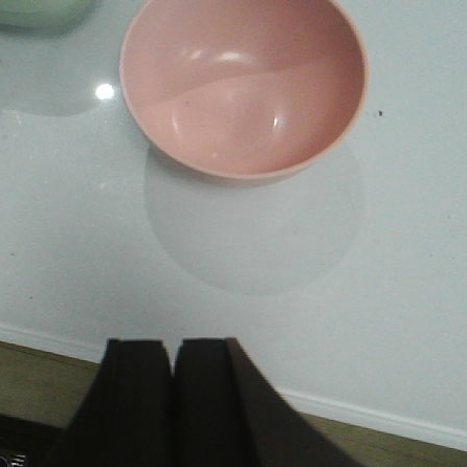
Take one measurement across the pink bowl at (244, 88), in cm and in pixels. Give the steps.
True size ~ 13.3 cm
Edges: (123, 89), (364, 89)
Apparent size = 364 - 123 = 241 px
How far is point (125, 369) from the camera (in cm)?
9.6
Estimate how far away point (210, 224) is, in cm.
31.7
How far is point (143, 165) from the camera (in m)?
0.330
